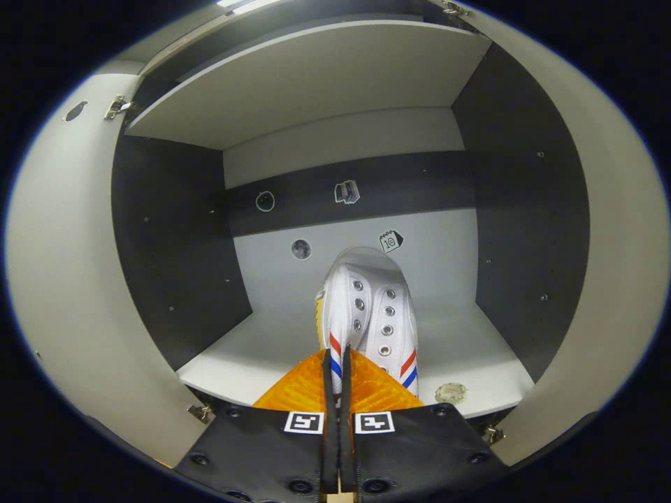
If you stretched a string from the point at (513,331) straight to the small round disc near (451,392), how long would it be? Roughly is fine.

About 129 mm apart.

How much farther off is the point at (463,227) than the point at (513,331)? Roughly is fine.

About 139 mm.

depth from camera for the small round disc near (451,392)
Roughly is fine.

171 mm.

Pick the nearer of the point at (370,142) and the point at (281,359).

It looks like the point at (281,359) is nearer.

